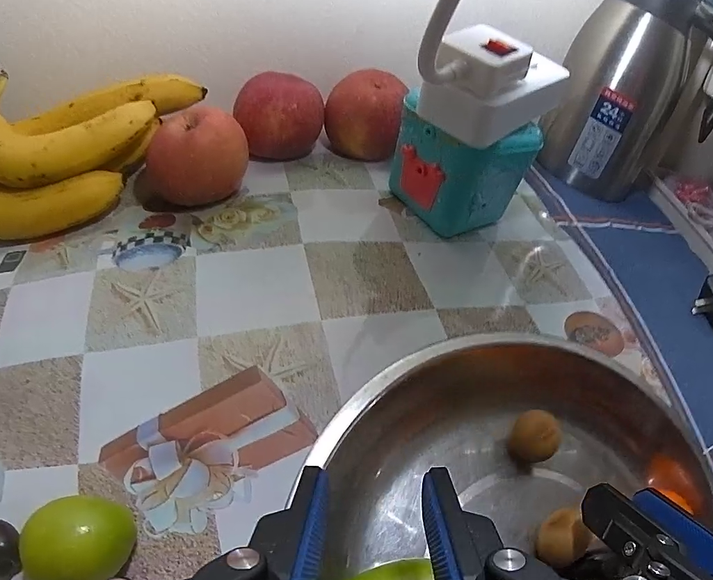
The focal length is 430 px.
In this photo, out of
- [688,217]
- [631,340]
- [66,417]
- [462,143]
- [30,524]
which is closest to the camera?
[30,524]

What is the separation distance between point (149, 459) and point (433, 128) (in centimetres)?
24.2

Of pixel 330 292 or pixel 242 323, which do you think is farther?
pixel 330 292

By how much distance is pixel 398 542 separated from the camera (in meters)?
0.158

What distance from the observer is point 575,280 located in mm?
292

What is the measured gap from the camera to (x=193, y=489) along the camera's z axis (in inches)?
6.36

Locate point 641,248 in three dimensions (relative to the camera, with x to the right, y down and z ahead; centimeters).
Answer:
(27.6, -5.3, 35.2)

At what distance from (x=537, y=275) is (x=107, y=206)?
0.311 m

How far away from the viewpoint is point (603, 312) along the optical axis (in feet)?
0.899

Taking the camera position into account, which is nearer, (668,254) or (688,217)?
(668,254)

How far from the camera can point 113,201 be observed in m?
0.268

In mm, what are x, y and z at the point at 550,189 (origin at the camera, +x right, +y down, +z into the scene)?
(188, -105, 383)

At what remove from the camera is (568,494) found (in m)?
0.181

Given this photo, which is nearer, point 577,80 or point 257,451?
point 257,451

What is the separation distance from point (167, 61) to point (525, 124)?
301 millimetres

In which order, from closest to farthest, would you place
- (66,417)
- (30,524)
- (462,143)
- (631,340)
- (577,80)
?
(30,524) < (66,417) < (462,143) < (631,340) < (577,80)

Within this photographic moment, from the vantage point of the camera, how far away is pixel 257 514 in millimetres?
159

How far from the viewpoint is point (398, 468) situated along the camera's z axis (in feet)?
0.581

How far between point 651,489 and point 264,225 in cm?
26.8

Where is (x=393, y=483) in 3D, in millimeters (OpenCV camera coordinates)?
(16, 84, 173)

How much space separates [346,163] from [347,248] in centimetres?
11.2

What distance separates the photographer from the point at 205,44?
32.2 cm

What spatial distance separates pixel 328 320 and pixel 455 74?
14.7 centimetres
